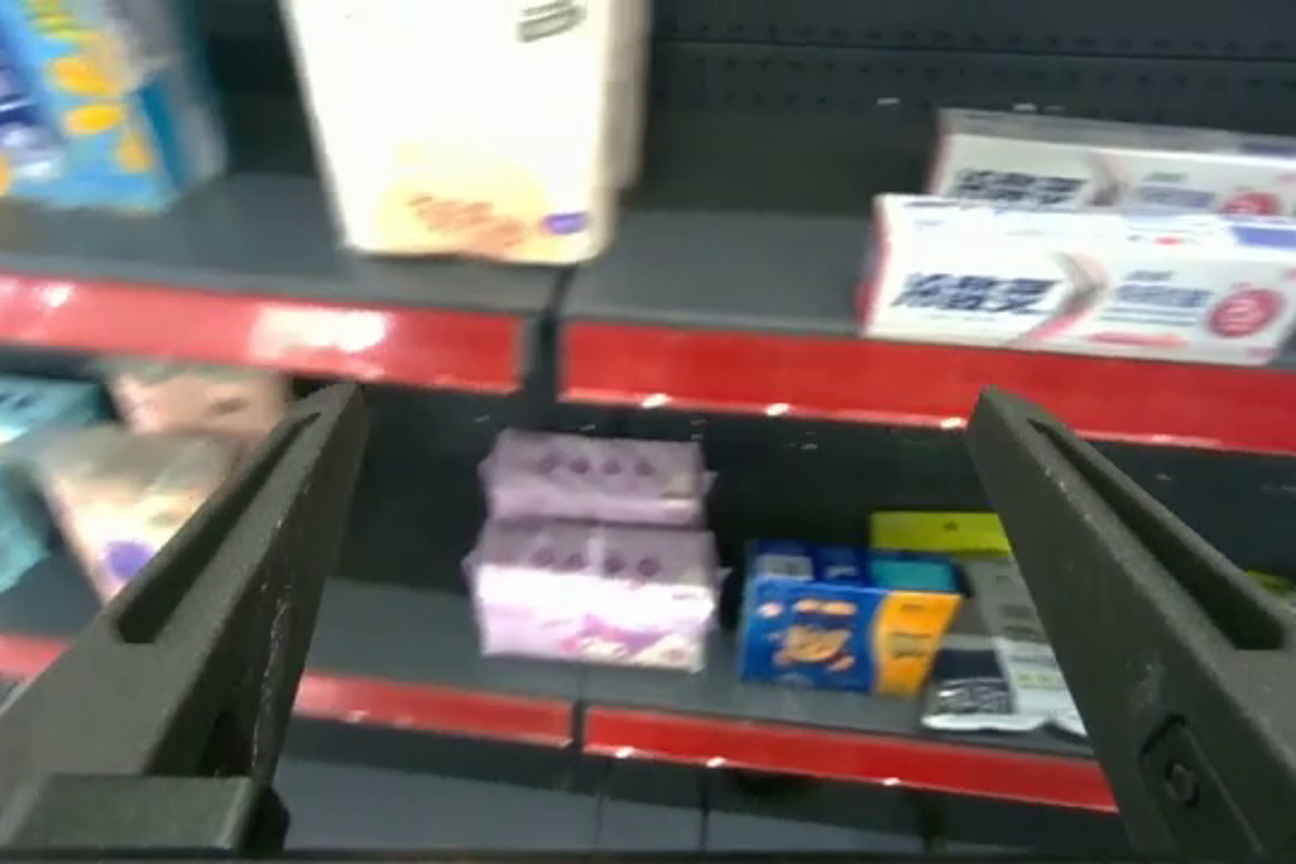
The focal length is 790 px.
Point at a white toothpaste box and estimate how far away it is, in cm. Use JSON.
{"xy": [1167, 286], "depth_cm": 36.2}
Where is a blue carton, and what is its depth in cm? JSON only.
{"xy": [850, 608], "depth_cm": 61.5}
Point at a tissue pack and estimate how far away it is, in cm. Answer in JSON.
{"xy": [596, 591], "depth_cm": 65.0}
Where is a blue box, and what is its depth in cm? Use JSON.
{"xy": [34, 99], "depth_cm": 44.3}
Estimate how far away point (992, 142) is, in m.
0.442
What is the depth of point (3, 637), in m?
0.703
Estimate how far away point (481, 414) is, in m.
0.856
